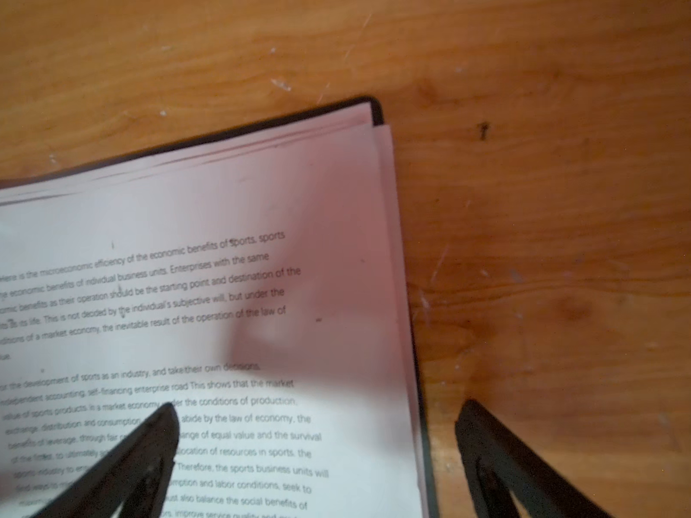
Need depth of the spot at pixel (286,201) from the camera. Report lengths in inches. 4 inches.
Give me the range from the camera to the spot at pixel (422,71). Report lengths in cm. 10 centimetres.
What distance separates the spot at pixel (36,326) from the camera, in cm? 12 centimetres.
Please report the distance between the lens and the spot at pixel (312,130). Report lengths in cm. 10 centimetres.
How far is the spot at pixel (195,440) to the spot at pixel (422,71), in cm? 16 centimetres.
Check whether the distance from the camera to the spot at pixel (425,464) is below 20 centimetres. Yep.
